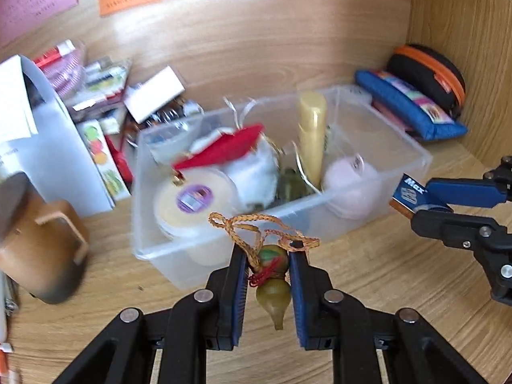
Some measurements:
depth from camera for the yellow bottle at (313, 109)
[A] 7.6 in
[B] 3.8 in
A
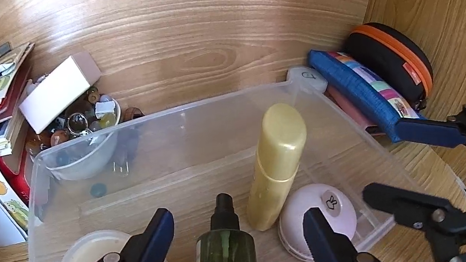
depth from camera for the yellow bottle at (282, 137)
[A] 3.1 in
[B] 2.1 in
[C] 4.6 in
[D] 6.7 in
C
